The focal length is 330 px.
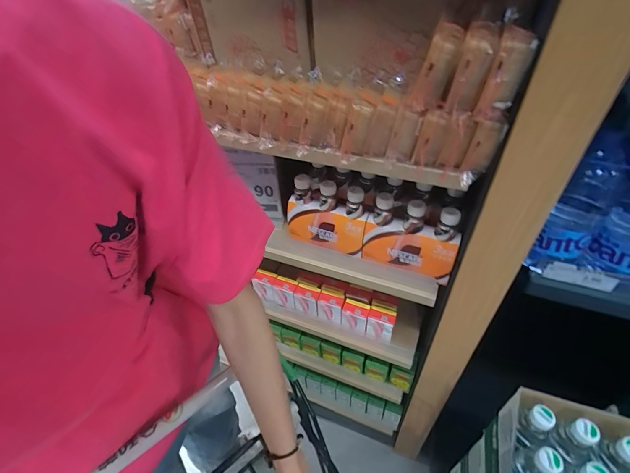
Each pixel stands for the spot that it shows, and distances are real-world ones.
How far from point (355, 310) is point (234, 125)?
50.6 centimetres

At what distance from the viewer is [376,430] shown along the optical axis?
118.9 centimetres

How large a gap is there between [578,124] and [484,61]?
0.405ft

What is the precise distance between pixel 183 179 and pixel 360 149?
31.5 centimetres

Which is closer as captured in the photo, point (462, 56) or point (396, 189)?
point (462, 56)

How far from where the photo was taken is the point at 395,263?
67.3 centimetres

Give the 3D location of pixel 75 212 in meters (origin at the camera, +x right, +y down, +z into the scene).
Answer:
(-0.162, -0.016, 0.228)

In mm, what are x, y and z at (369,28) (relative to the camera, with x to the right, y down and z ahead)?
(81, -311, 503)

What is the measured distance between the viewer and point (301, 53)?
0.566m

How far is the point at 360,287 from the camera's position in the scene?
0.878m

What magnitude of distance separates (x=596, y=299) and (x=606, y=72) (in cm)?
38.9

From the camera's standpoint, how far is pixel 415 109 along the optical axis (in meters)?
0.451

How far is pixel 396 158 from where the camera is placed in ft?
1.679

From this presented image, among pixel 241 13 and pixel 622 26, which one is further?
pixel 241 13

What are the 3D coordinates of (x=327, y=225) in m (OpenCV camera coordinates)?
(0.027, -0.023, 0.704)

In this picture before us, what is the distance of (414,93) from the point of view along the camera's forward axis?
1.463ft

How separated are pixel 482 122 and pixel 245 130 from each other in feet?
1.242

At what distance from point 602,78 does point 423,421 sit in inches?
37.22

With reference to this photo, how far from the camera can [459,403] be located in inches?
45.09

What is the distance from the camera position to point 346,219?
0.676m

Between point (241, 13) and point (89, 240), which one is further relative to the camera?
point (241, 13)

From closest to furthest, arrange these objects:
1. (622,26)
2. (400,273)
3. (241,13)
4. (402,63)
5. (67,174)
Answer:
1. (67,174)
2. (622,26)
3. (402,63)
4. (241,13)
5. (400,273)

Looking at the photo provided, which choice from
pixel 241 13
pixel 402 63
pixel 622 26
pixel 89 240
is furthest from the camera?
pixel 241 13
